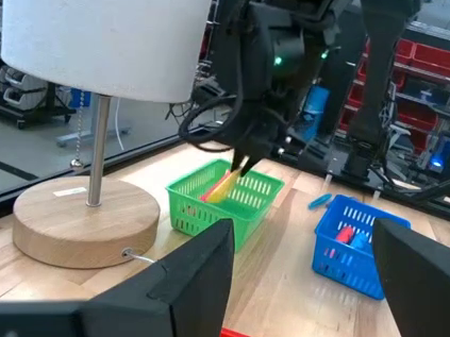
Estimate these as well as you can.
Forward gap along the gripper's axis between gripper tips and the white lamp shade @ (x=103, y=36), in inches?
7.3 in from the fingertips.

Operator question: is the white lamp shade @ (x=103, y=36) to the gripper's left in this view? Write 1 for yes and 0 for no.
1

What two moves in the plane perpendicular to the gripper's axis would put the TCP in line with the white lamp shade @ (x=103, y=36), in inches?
Go 5.6 in left and 2.6 in up.

